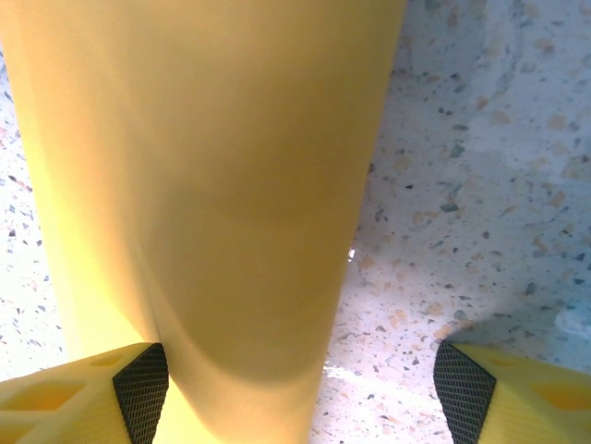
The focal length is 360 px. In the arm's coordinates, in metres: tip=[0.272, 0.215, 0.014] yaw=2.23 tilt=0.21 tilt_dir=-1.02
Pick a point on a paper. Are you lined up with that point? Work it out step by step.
Paper: at (212, 185)
Where the gripper would land: (306, 345)
Gap right in the picture ~ -0.021 m
Gap up in the picture ~ 0.045 m
Picture right, in the arm's axes = (cos(yaw), sin(yaw)) = (cos(2.23), sin(2.23)) = (-0.612, 0.790)
Picture up, in the arm's axes = (-sin(yaw), cos(yaw)) = (-0.790, -0.612)
Move = gap right * picture right + gap up * picture up = -0.021 * (-0.612, 0.790) + 0.045 * (-0.790, -0.612) = (-0.023, -0.044) m
Target = tip + move = (0.272, 0.215) + (-0.023, -0.044) = (0.249, 0.171) m
Length of the move = sqrt((-0.023)**2 + (-0.044)**2) = 0.050 m
Lined up (within 0.02 m)? 0.050 >= 0.02, so no
